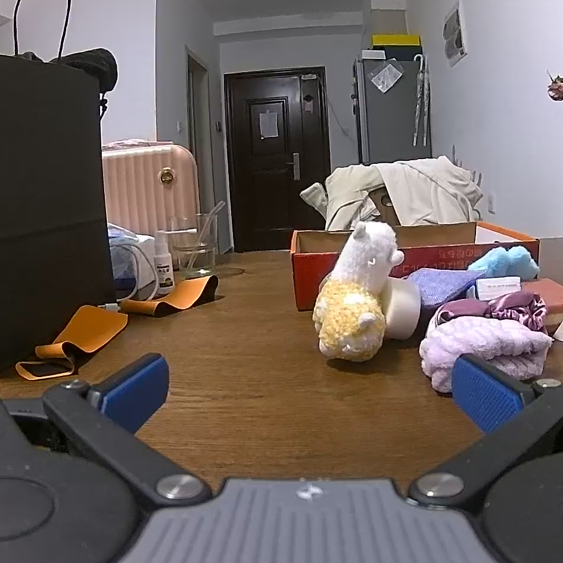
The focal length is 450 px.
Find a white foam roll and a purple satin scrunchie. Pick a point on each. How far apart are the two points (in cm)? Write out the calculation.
White foam roll: pixel (401, 302), depth ≈ 41.0 cm
Purple satin scrunchie: pixel (526, 308), depth ≈ 39.0 cm
Offset in the image plane ≈ 12.3 cm
Depth offset = 41.0 - 39.0 = 2.0 cm
Total distance = √(offset in the image plane² + depth offset²) = √(12.3² + 2.0²) = 12.5 cm
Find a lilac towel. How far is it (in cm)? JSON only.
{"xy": [510, 345], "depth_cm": 30.9}
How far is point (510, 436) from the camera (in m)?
0.072
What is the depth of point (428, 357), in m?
0.322
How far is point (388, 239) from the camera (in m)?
0.412
